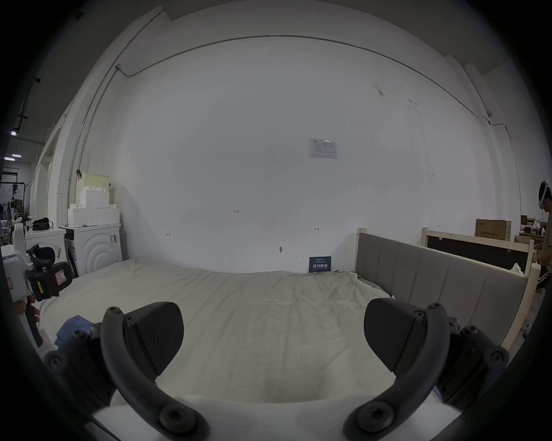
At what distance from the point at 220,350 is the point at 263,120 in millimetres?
1475

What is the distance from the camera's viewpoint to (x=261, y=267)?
1.225 meters

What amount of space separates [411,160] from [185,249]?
7.392 ft

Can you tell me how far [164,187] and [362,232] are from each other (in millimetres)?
1683

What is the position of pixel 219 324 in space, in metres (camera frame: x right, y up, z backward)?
(-0.225, -0.414, -0.540)

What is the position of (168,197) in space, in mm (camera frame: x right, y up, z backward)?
(-942, 207, -1221)

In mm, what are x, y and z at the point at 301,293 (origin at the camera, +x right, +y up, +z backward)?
(136, -397, -829)

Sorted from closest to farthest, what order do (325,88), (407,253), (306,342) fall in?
(306,342) → (407,253) → (325,88)

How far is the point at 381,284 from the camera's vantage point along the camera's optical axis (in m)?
0.725

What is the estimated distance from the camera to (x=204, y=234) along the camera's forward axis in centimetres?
122.5

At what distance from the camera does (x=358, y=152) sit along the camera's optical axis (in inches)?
46.53

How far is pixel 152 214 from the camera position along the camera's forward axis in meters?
1.230

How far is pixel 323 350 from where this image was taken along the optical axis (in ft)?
1.337

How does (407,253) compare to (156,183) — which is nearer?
(407,253)

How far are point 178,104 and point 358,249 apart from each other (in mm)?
2110

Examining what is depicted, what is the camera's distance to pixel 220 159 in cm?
120.0

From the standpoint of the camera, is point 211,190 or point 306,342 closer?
point 306,342

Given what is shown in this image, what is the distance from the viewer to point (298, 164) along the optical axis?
3.922ft

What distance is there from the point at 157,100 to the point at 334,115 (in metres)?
1.907

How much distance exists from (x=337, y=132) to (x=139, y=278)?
187.0 cm

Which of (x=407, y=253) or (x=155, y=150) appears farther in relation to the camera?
(x=155, y=150)

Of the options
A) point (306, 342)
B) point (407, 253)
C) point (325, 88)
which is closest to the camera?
point (306, 342)

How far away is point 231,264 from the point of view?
1.227 metres
